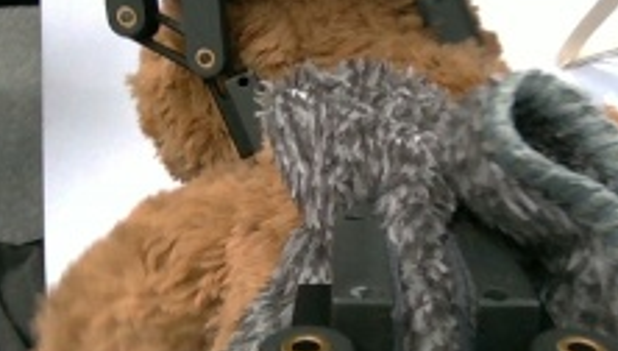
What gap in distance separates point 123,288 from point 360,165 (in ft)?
0.23

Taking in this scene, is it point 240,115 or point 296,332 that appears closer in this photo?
point 296,332

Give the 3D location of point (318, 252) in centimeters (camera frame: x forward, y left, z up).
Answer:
(9.9, -0.2, -1.3)

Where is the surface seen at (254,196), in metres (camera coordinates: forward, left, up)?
(0.144, 0.012, -0.005)

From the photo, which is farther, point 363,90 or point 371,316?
point 363,90

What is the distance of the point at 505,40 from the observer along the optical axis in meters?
0.37

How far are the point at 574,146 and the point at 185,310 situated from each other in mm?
93

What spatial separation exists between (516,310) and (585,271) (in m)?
0.02

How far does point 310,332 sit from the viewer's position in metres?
0.07

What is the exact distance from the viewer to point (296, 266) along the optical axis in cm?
9.8

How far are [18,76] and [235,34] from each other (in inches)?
59.11

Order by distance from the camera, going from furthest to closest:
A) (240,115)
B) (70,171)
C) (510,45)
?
(510,45)
(70,171)
(240,115)

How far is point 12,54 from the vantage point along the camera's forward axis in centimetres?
155.3

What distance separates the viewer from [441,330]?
7.9 centimetres

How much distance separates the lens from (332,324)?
0.07 meters

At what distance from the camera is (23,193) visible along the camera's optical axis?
4.140 ft

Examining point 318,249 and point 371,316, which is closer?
point 371,316

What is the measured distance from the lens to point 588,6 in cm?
38.5

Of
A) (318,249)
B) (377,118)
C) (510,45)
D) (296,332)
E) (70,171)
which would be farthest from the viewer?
(510,45)

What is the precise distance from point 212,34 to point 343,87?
0.144 feet

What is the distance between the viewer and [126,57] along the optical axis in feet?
1.30

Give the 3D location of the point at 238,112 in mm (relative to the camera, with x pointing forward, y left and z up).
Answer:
(165, 19, 17)

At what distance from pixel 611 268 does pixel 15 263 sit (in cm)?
47.6
